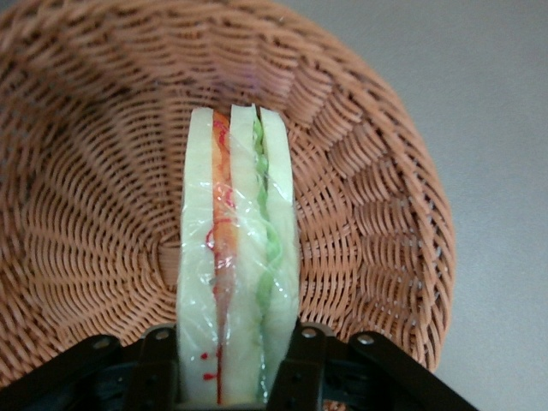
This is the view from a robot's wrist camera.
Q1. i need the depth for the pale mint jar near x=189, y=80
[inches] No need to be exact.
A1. This image doesn't seem to have a pale mint jar in it.

Q2. Of the round reddish-brown basket near x=86, y=170 and the surface at x=318, y=65, which is a longer way from the camera?
A2. It would be the round reddish-brown basket near x=86, y=170.

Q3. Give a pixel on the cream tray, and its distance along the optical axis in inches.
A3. I can't answer that: there isn't a cream tray in the photo.

Q4. What's the z-distance of the sandwich from the camera in inches? No need to be exact.
A4. Roughly 5 inches.

